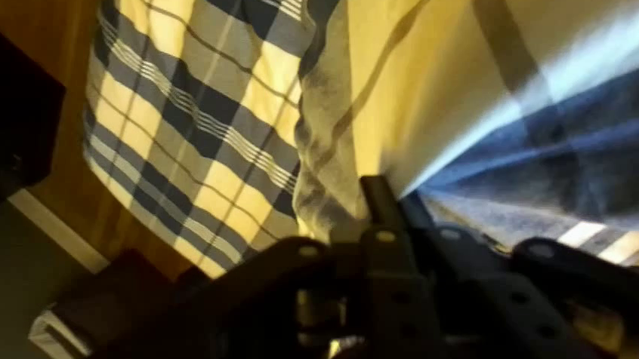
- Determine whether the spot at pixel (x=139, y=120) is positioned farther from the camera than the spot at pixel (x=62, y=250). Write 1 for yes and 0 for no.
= 0
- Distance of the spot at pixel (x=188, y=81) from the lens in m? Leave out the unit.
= 1.05
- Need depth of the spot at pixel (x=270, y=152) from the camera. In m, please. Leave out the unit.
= 1.06
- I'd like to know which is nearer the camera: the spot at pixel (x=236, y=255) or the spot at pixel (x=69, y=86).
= spot at pixel (x=236, y=255)
